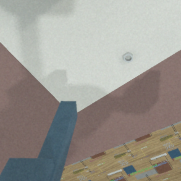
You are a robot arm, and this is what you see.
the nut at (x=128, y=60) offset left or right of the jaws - 0.002m left.
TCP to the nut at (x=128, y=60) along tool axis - 0.085m.
